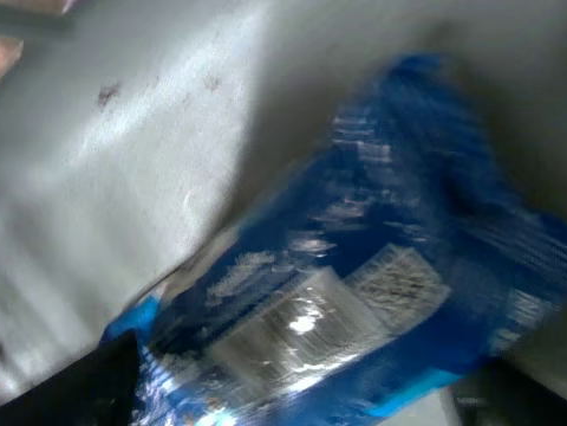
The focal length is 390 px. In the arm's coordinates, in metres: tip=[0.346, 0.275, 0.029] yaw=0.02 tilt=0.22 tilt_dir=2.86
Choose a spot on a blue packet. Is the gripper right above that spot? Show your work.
Blue packet: at (389, 272)
Going straight down, the gripper lands at: (287, 349)
Error right in the picture ~ 0.021 m
Error up in the picture ~ 0.035 m
Picture right, in the arm's axes = (cos(yaw), sin(yaw)) = (cos(0.02), sin(0.02)) = (1.000, 0.020)
Picture up, in the arm's axes = (-sin(yaw), cos(yaw)) = (-0.020, 1.000)
Move = error right * picture right + error up * picture up = 0.021 * (1.000, 0.020) + 0.035 * (-0.020, 1.000) = (0.020, 0.035) m
Target = tip + move = (0.346, 0.275) + (0.020, 0.035) = (0.366, 0.310) m
Distance to move = sqrt(0.020**2 + 0.035**2) = 0.040 m
Lined up (within 0.02 m)? 0.040 >= 0.02, so no
